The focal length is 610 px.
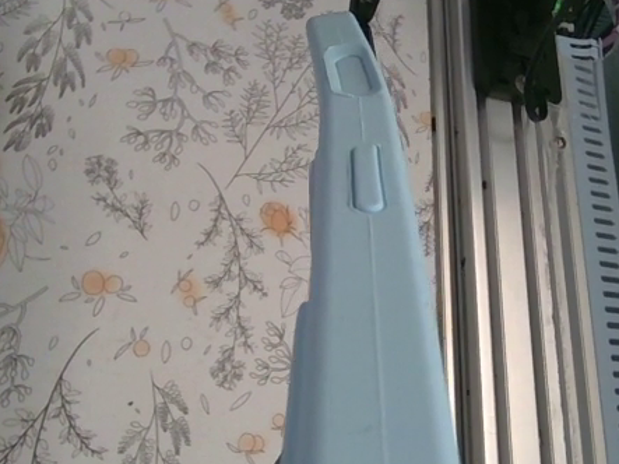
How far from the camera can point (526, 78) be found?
0.435 metres

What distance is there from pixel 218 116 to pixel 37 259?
5.15 inches

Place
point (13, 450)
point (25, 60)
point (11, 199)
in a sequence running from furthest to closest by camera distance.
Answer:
point (25, 60) → point (11, 199) → point (13, 450)

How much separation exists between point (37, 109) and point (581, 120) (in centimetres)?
37.6

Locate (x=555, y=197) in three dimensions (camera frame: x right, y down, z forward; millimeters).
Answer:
(176, -24, 419)

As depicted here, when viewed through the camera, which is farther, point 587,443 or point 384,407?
point 587,443

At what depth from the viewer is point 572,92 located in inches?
18.05

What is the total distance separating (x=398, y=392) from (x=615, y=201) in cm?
43.1

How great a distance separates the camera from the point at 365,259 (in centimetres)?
8.1

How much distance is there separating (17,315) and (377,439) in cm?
28.8

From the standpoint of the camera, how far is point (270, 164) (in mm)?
373

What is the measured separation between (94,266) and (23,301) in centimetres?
3.7

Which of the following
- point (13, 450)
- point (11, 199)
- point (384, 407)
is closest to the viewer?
point (384, 407)

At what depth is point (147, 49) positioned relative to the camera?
37.5cm

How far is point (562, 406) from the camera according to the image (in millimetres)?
369

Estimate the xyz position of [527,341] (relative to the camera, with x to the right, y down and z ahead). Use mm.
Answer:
(141, 71, 378)

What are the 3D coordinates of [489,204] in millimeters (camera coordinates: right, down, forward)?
(124, -19, 408)

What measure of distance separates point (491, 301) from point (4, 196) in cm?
28.8

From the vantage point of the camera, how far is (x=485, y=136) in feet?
1.397

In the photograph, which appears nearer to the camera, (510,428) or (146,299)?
(146,299)

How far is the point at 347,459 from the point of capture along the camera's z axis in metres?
0.061

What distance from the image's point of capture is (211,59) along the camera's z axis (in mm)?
386

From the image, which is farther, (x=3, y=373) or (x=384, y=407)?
(x=3, y=373)
